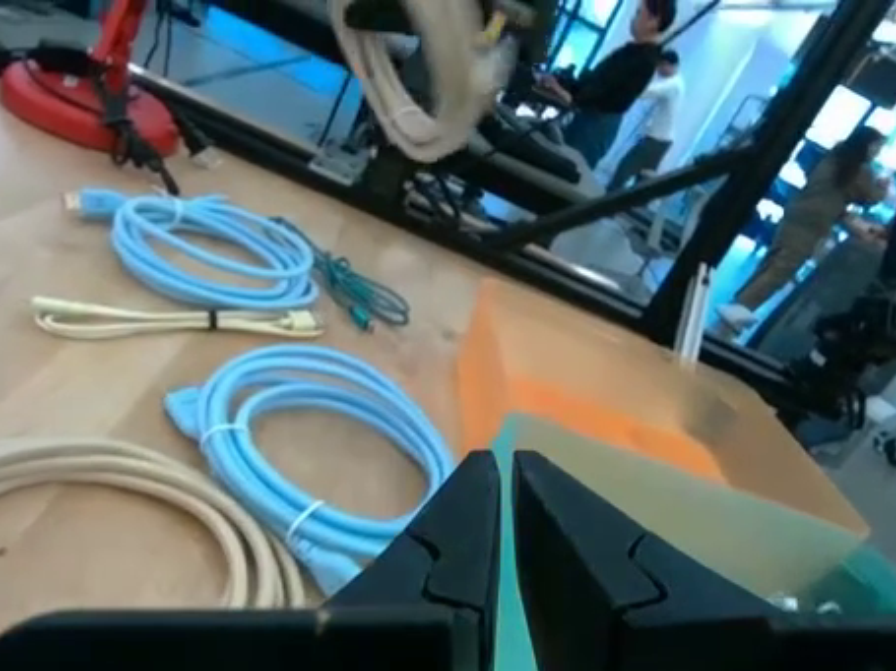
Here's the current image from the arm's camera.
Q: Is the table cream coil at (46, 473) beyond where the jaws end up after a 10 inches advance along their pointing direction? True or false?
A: False.
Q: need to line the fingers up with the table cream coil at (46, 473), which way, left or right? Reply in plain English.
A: Relative to my fingers, the table cream coil at (46, 473) is on my left.
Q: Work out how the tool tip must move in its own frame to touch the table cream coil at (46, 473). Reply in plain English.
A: The fingertips will meet the table cream coil at (46, 473) after a gripper-frame move of 6.8 inches left, 3.0 inches down and 5.1 inches forward.
